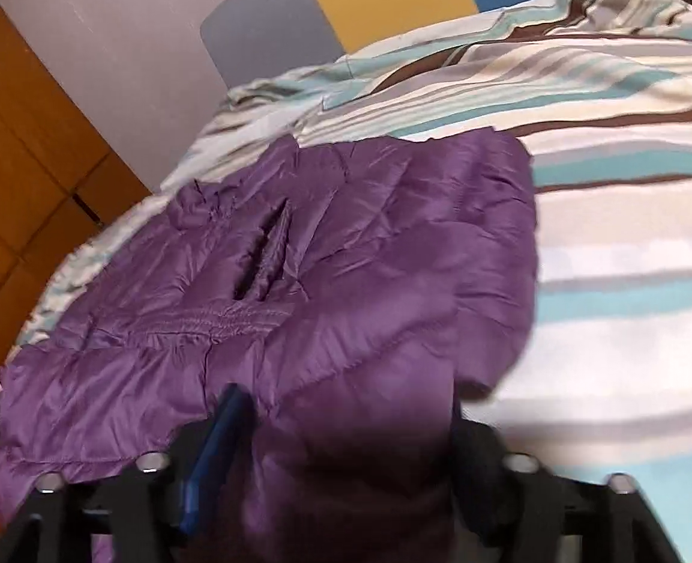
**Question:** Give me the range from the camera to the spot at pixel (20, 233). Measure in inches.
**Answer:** 41.9in, roughly.

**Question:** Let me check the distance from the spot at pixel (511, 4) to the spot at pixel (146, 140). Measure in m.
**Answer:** I'd say 1.621m.

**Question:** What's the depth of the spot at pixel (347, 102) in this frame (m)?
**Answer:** The spot at pixel (347, 102) sits about 0.489m away.

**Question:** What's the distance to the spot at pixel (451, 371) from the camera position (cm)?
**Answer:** The depth is 10.9cm.

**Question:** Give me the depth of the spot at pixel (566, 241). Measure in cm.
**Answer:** Depth: 16.6cm.

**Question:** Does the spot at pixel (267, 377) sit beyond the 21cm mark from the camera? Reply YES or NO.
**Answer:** NO

